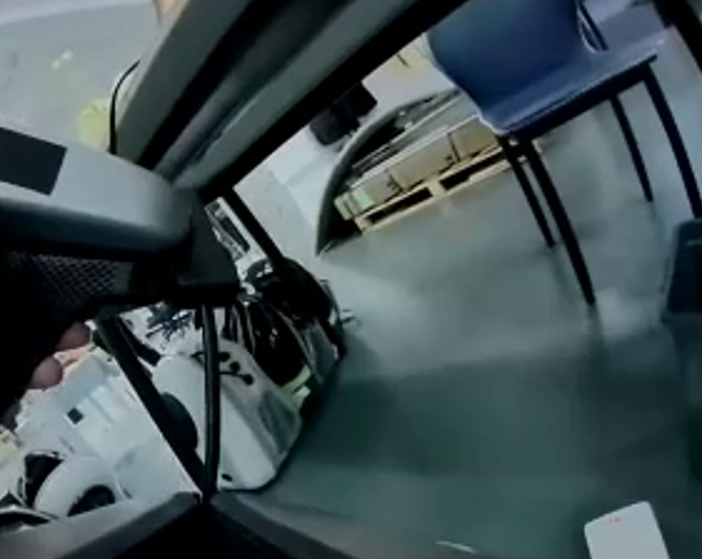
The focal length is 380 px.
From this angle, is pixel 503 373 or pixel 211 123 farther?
pixel 503 373

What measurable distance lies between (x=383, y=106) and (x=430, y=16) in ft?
9.030

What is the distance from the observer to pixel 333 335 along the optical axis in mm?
1299

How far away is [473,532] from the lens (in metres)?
0.552

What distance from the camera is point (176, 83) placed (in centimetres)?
29.3

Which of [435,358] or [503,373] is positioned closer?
[503,373]

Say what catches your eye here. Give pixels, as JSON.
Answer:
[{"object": "thin cord", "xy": [143, 378]}, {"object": "blue chair", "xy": [538, 58]}]

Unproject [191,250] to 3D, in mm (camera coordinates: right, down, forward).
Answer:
(-56, -11, 127)

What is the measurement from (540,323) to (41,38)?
3068mm

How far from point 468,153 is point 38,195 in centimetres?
229.6

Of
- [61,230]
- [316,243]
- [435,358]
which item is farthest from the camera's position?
[316,243]

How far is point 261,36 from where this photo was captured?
276 millimetres

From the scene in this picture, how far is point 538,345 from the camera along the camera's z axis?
34.04 inches

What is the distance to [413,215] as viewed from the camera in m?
2.392

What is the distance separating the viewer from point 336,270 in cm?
232.6

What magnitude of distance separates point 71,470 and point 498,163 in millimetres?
2356

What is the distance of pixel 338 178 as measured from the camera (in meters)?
2.535

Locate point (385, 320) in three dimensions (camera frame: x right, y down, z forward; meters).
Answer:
(0.126, 0.145, 1.392)
